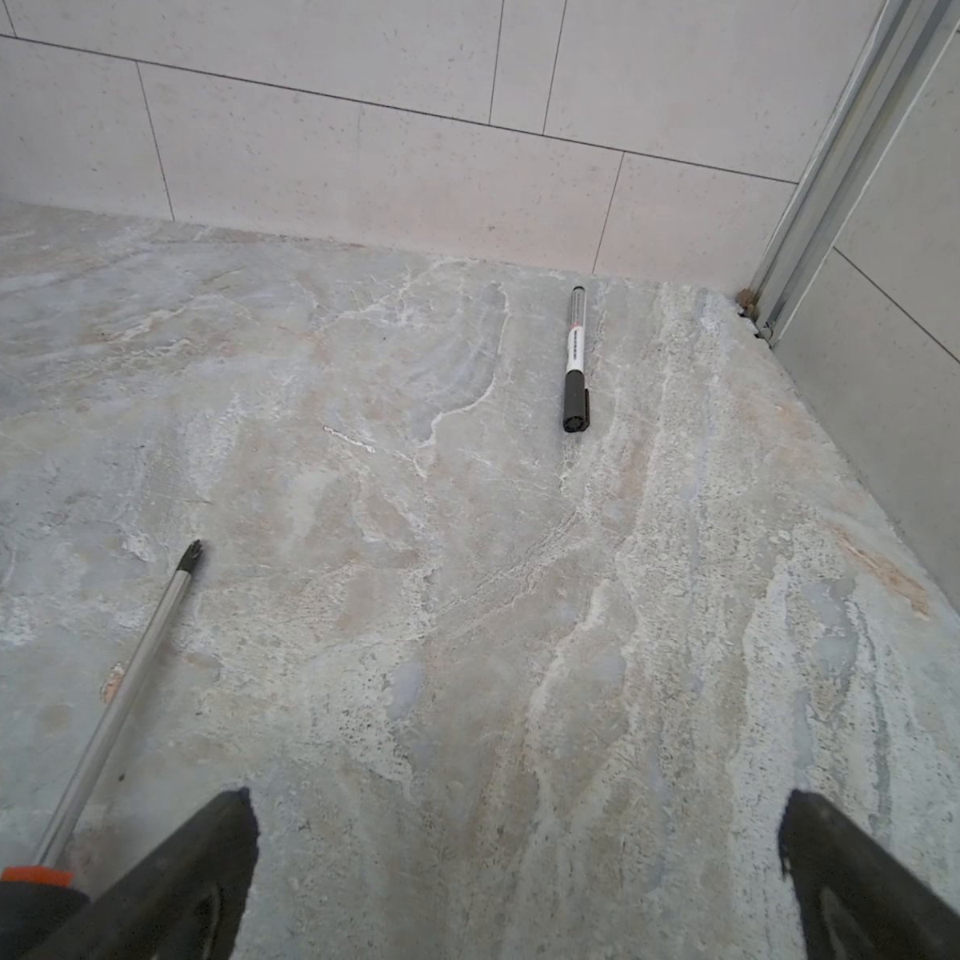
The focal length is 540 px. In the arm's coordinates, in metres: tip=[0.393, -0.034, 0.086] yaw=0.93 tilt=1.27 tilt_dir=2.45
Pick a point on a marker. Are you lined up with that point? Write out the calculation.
Marker: pixel (575, 394)
Where the gripper would land if lowered vertically: (484, 900)
Offset right in the image ~ 0.034 m
Offset up in the image ~ 0.212 m
Image right, in the arm's axes = (cos(yaw), sin(yaw)) = (cos(0.93), sin(0.93)) = (0.598, 0.802)
Image up, in the arm's axes = (-sin(yaw), cos(yaw)) = (-0.802, 0.598)
Move = offset right * image right + offset up * image up = 0.034 * (0.598, 0.802) + 0.212 * (-0.802, 0.598) = (-0.150, 0.154) m
New position = tip + move = (0.393, -0.034) + (-0.150, 0.154) = (0.243, 0.120) m
Length of the move = sqrt((-0.150)**2 + 0.154**2) = 0.215 m
Lined up (within 0.02 m)? 0.215 >= 0.02, so no
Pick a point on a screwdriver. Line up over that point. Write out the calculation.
Screwdriver: pixel (10, 911)
Where the gripper would land if lowered vertically: (484, 900)
Offset right in the image ~ -0.103 m
Offset up in the image ~ -0.009 m
Image right, in the arm's axes = (cos(yaw), sin(yaw)) = (cos(0.93), sin(0.93)) = (0.598, 0.802)
Image up, in the arm's axes = (-sin(yaw), cos(yaw)) = (-0.802, 0.598)
Move = offset right * image right + offset up * image up = -0.103 * (0.598, 0.802) + (-0.009) * (-0.802, 0.598) = (-0.054, -0.088) m
New position = tip + move = (0.393, -0.034) + (-0.054, -0.088) = (0.339, -0.122) m
Length of the move = sqrt((-0.054)**2 + (-0.088)**2) = 0.103 m
Already lined up (within 0.02 m)? 0.103 >= 0.02, so no
